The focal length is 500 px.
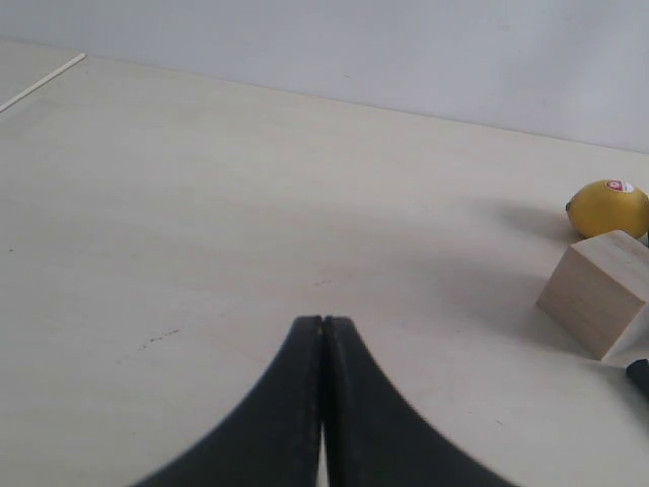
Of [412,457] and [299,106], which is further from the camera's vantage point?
[299,106]

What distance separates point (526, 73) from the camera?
62.7cm

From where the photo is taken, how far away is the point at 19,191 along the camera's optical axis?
16.92 inches

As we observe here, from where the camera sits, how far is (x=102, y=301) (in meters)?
0.34

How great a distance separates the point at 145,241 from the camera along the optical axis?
39.6cm

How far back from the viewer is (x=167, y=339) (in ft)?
1.05

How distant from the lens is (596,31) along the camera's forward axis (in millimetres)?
587

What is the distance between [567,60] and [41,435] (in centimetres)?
64.2

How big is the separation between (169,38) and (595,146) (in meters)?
0.58

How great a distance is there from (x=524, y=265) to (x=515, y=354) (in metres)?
0.11

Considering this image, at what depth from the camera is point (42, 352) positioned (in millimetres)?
304

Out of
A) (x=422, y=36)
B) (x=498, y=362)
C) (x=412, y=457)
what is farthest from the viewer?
(x=422, y=36)

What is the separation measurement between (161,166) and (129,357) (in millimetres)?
226

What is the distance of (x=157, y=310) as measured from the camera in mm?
340

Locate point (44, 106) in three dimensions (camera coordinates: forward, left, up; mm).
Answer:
(556, 307, 127)

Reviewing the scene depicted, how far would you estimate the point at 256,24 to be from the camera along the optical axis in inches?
24.96

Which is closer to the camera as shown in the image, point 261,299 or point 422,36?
point 261,299

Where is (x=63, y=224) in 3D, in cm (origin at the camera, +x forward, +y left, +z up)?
(40.2, 20.7, -0.3)

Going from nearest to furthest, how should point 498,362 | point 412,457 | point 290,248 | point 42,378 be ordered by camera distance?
point 412,457
point 42,378
point 498,362
point 290,248

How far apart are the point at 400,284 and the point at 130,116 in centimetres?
36.5

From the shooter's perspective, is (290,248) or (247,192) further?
(247,192)

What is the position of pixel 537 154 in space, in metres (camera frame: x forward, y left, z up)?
(0.620, -0.266, 0.082)

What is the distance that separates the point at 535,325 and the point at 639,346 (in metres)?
0.07
